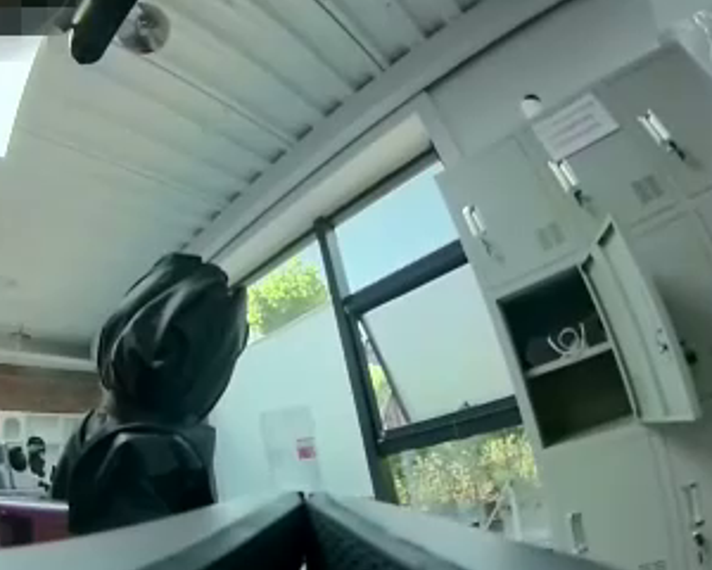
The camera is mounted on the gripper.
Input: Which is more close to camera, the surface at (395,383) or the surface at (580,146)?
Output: the surface at (580,146)
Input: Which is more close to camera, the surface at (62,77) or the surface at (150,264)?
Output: the surface at (62,77)
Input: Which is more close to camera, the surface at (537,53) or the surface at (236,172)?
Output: the surface at (537,53)
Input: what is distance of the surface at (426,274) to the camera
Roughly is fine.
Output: about 6ft
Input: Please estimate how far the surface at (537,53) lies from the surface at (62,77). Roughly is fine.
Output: about 8ft
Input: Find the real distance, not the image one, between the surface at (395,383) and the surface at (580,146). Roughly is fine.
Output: about 5ft
